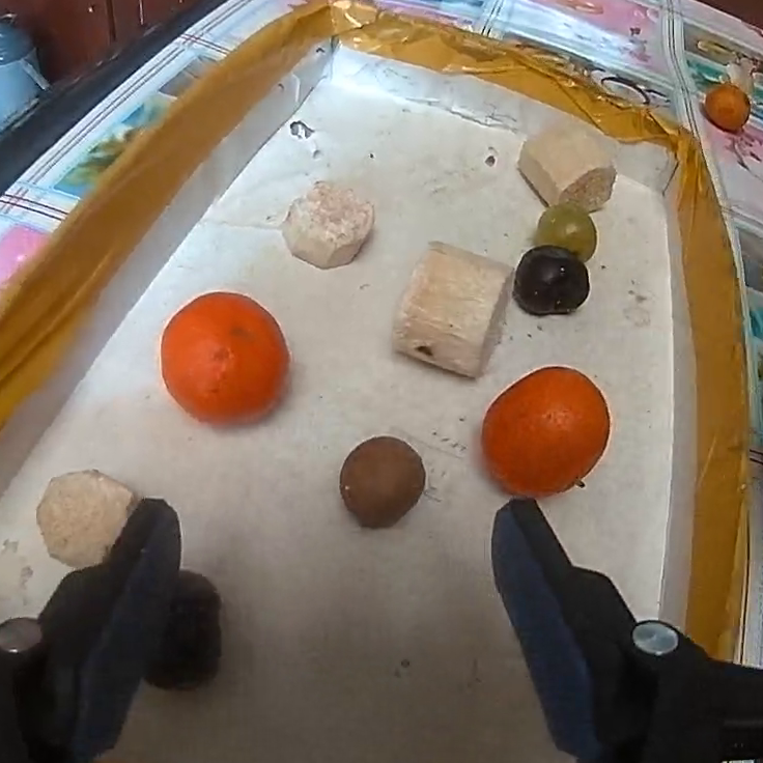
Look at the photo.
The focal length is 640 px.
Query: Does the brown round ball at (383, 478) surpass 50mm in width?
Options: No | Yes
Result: No
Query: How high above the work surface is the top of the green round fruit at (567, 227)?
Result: 20mm
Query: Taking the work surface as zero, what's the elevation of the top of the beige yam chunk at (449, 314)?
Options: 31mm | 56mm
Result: 31mm
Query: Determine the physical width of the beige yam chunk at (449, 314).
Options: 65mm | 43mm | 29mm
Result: 29mm
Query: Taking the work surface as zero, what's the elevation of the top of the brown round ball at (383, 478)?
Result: 19mm
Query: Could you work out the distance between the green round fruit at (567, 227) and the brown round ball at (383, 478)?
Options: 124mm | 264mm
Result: 124mm
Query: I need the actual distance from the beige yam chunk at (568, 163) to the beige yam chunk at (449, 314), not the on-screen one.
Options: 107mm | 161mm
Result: 107mm
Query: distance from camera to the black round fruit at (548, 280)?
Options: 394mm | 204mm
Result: 204mm
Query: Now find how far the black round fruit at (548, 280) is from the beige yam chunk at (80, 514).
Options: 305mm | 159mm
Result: 159mm
